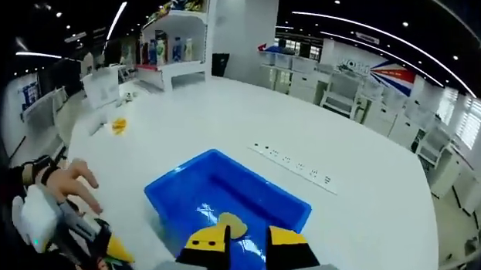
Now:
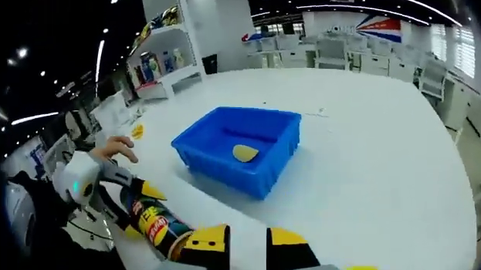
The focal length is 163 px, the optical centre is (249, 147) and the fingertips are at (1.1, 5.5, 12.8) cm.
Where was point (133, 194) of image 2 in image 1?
[98, 252]
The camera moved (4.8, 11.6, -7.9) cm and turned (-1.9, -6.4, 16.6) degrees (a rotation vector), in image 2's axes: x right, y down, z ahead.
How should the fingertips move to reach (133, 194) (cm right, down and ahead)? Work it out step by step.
Match in image 1: (98, 252)
Lens distortion: too large to triangulate
Depth ≈ 22.6 cm
Right of the camera ≈ -20.5 cm
Down from the camera ≈ 8.3 cm
From the fingertips = (right, down, depth) - fingertips = (-20.5, 8.3, 22.6) - (1.1, 5.5, 12.8) = (-21.6, 2.8, 9.8) cm
Between the fingers? no
